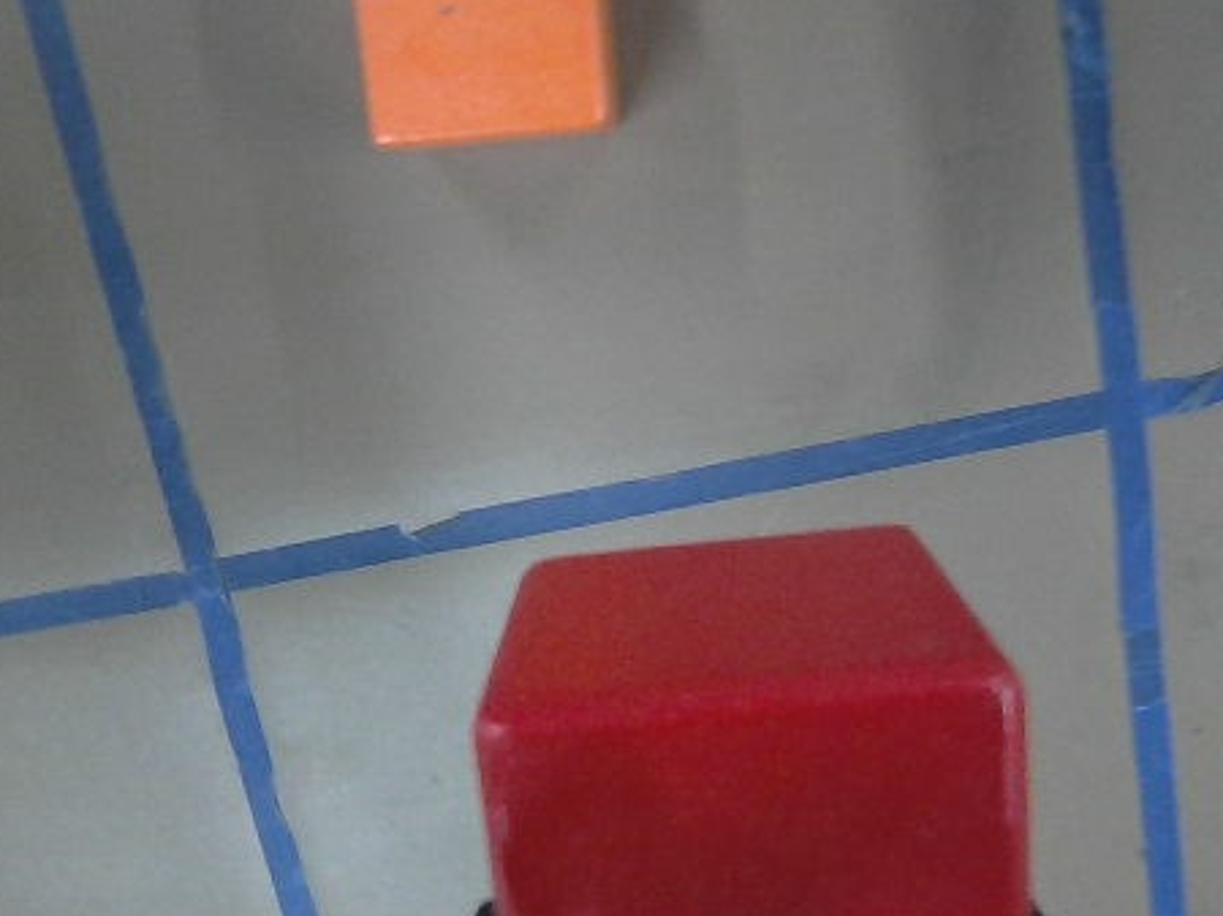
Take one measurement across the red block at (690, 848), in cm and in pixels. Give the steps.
True size ≈ 5.0 cm
Endpoints: (494, 864), (1025, 822)
Size in pixels = √((1025 - 494)² + (864 - 822)²) = 533 px
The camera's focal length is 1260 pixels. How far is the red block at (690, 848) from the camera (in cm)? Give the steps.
Depth = focal length × true size / size in pixels = 1260 × 5.0 / 533 = 11.8 cm
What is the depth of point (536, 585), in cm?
14.9
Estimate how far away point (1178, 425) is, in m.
0.33
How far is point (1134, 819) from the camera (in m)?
0.35
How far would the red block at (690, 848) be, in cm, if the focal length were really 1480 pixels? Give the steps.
Depth = focal length × true size / size in pixels = 1480 × 5.0 / 533 = 13.9 cm
